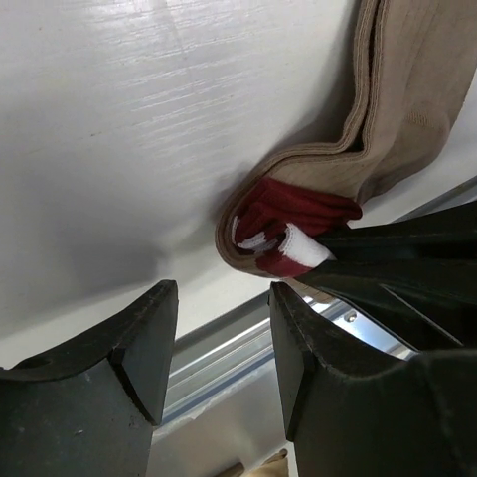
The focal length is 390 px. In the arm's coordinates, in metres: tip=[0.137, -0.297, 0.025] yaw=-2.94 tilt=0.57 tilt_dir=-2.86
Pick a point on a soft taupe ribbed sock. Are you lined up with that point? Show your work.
Soft taupe ribbed sock: at (417, 47)
Going straight down, the gripper lands at: (201, 257)
Offset right in the picture ≈ 0.084 m
Offset up in the picture ≈ 0.068 m
Picture right, in the arm's axes = (cos(yaw), sin(yaw)) = (cos(-2.94), sin(-2.94)) = (-0.980, -0.200)
Picture up, in the arm's axes = (-sin(yaw), cos(yaw)) = (0.200, -0.980)
Move = offset right × picture right + offset up × picture up = 0.084 × (-0.980, -0.200) + 0.068 × (0.200, -0.980) = (-0.069, -0.083) m
New position = tip + move = (0.137, -0.297) + (-0.069, -0.083) = (0.068, -0.380) m
Distance to move = √((-0.069)² + (-0.083)²) = 0.108 m
Lined up (within 0.02 m)? 0.108 ≥ 0.02, so no
